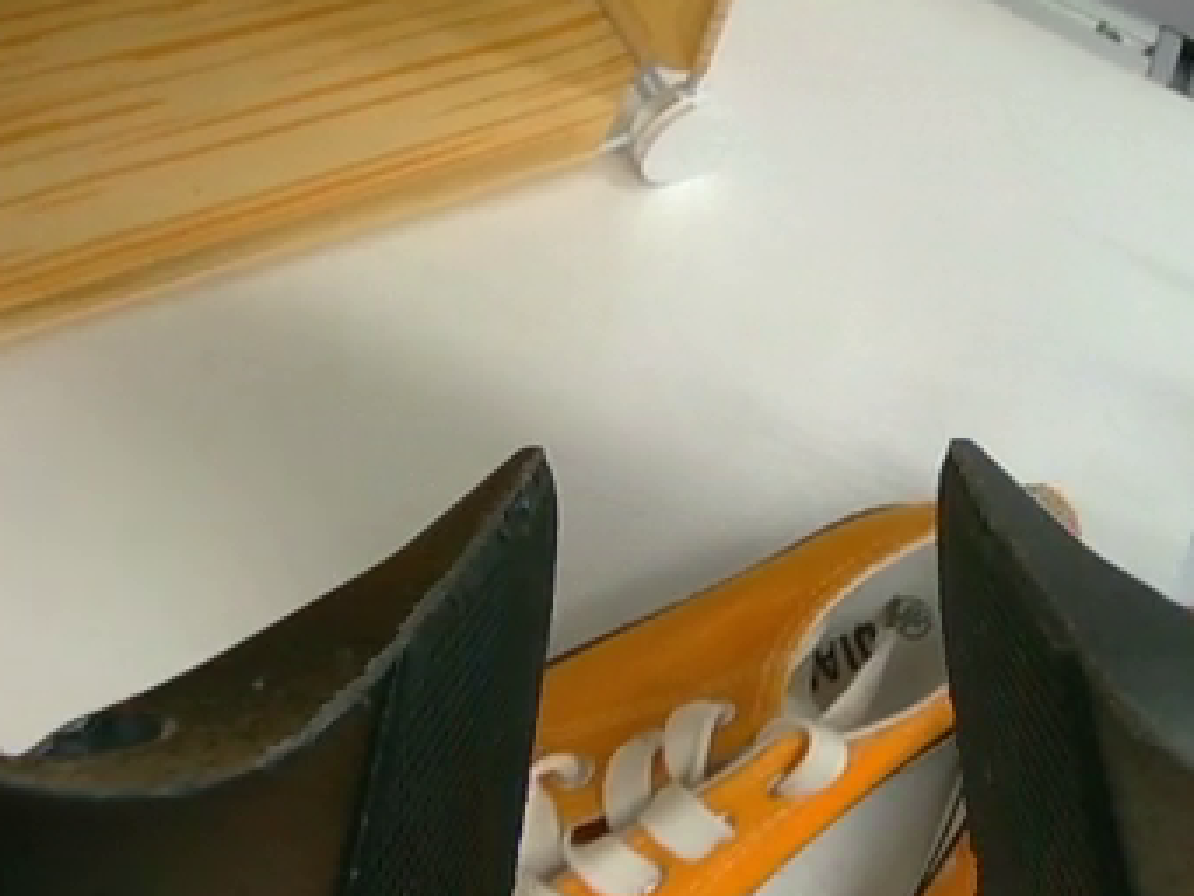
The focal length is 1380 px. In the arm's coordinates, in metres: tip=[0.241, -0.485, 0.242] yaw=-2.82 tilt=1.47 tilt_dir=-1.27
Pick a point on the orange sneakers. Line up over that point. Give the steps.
Orange sneakers: at (702, 771)
Spot straight below the gripper: (559, 825)
Offset right in the image ~ 0.028 m
Offset up in the image ~ 0.010 m
Image right, in the arm's axes = (cos(yaw), sin(yaw)) = (cos(-2.82), sin(-2.82)) = (-0.949, -0.316)
Image up, in the arm's axes = (-sin(yaw), cos(yaw)) = (0.316, -0.949)
Move = offset right * image right + offset up * image up = 0.028 * (-0.949, -0.316) + 0.010 * (0.316, -0.949) = (-0.023, -0.018) m
Goal = tip + move = (0.241, -0.485) + (-0.023, -0.018) = (0.218, -0.503) m
Length of the move = sqrt((-0.023)**2 + (-0.018)**2) = 0.029 m
Lined up before moving (within 0.02 m)? 0.029 >= 0.02, so no
